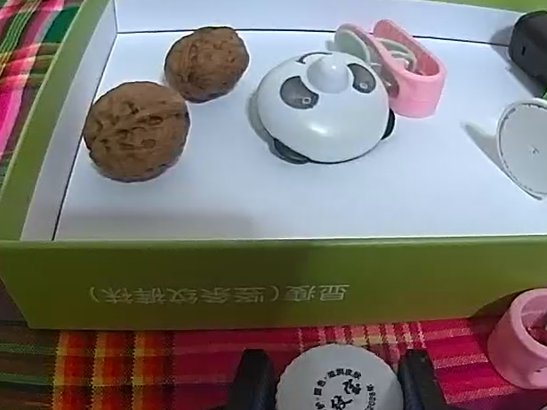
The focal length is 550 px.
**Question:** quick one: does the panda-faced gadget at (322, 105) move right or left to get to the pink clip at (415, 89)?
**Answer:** right

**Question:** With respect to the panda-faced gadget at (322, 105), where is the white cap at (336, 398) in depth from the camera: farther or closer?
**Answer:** closer

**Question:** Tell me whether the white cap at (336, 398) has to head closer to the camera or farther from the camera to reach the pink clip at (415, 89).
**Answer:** farther

